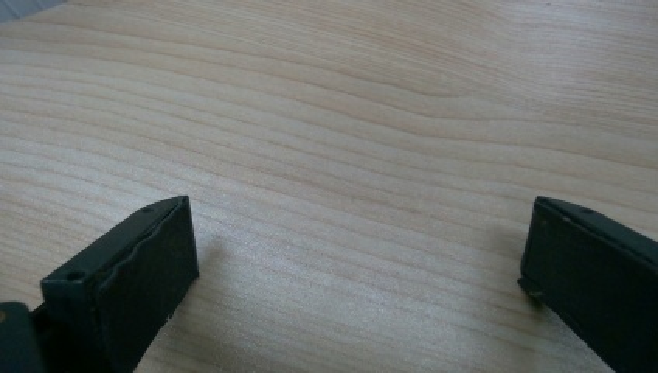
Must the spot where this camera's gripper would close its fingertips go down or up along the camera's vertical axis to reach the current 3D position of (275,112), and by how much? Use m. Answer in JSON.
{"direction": "up", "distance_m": 0.033}

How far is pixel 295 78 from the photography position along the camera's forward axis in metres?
0.127

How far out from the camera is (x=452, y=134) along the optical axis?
11.5 cm

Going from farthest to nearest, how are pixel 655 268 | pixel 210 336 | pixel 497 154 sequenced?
pixel 497 154 > pixel 210 336 > pixel 655 268

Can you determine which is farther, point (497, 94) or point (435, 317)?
point (497, 94)

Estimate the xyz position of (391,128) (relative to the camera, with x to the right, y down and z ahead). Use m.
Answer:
(0.022, -0.020, 0.116)

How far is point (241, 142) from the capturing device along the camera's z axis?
0.375ft

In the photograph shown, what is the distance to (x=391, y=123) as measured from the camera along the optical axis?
0.385ft

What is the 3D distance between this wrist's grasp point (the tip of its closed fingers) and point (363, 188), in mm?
9

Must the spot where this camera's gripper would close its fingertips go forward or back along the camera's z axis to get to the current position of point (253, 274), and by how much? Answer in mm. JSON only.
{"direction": "back", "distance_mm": 18}

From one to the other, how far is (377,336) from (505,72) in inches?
4.22

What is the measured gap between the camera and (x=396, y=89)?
0.124 meters

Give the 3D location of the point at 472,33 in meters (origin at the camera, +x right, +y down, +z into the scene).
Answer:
(0.059, -0.063, 0.138)

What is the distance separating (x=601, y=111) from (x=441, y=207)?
0.240 ft

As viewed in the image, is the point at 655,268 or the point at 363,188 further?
the point at 363,188

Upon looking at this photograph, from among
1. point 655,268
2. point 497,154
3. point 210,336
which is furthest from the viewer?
point 497,154

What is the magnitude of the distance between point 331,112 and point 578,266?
83 millimetres

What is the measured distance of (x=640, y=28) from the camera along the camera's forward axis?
0.139m

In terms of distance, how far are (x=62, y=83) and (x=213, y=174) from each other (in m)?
0.075

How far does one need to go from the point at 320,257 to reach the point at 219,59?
8.8 cm

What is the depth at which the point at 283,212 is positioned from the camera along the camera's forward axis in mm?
103

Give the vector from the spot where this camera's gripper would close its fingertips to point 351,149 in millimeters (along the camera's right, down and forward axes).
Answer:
(-1, -19, 0)

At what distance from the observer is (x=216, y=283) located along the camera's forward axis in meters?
0.093

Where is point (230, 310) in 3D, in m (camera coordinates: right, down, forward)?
(-0.026, 0.033, 0.090)

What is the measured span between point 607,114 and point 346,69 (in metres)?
0.095

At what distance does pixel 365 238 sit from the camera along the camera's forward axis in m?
0.099
